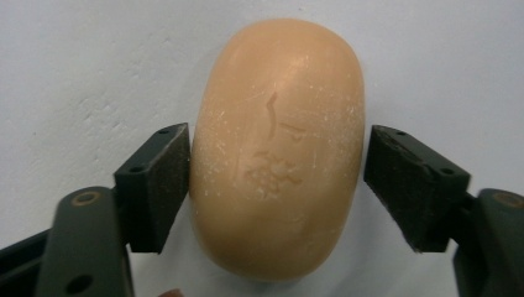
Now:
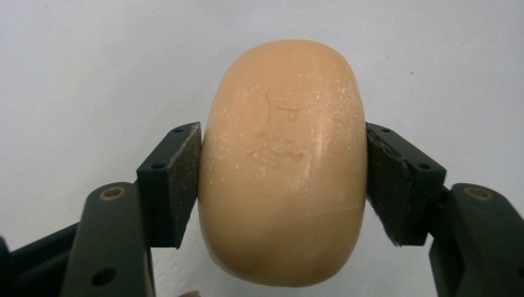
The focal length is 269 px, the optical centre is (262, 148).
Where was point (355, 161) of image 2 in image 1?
moved
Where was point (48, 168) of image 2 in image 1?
out of view
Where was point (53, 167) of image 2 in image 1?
out of view
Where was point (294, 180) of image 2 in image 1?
moved
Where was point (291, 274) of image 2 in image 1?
moved
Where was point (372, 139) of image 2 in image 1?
on the gripper
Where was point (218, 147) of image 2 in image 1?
moved
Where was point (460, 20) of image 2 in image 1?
out of view
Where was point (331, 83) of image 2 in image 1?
moved
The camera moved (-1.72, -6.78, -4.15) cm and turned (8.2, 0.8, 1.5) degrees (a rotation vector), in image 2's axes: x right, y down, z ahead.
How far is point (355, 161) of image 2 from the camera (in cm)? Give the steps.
In image 1: it moved, so can't triangulate
Depth by eye ≈ 8.7 cm
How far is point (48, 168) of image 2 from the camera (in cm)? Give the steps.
In image 1: out of view, so can't triangulate
Depth by eye ≈ 16.2 cm
